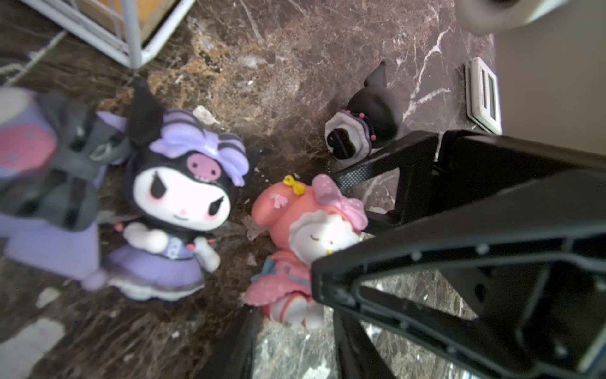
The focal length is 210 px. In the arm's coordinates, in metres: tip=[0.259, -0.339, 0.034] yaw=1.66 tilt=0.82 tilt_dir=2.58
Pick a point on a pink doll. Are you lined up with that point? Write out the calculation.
Pink doll: at (316, 221)
Spot straight below the gripper: (296, 308)
Offset right in the image ≈ -0.002 m
Offset up in the image ≈ 0.036 m
Image right, in the arm's axes = (cos(yaw), sin(yaw)) = (cos(1.66), sin(1.66)) = (-0.089, 0.996)
Image up, in the arm's axes = (-sin(yaw), cos(yaw)) = (-0.996, -0.089)
Move = offset right × image right + offset up × image up = -0.002 × (-0.089, 0.996) + 0.036 × (-0.996, -0.089) = (-0.036, -0.005) m
Target = tip + move = (0.259, -0.339) + (-0.036, -0.005) = (0.223, -0.344) m
Length of the move = √((-0.036)² + (-0.005)²) = 0.036 m
Lined up (within 0.02 m)? 0.036 ≥ 0.02, so no
